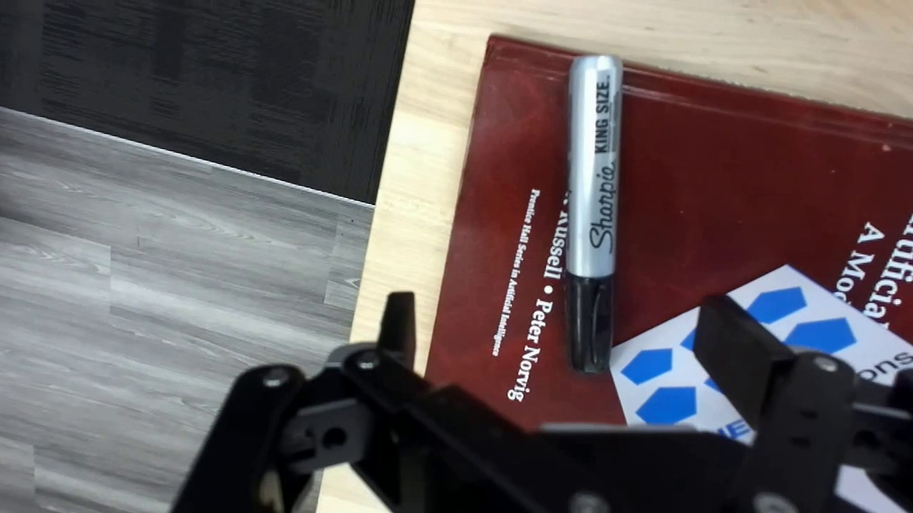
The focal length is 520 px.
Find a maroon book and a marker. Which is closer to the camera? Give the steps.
Maroon book: pixel (765, 186), depth: about 22.6 cm
Marker: pixel (594, 87), depth: about 20.2 cm
Compare the depths: 20.2 < 22.6
Closer: marker
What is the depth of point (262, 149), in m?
1.163
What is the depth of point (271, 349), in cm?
132.8
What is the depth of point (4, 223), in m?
1.302
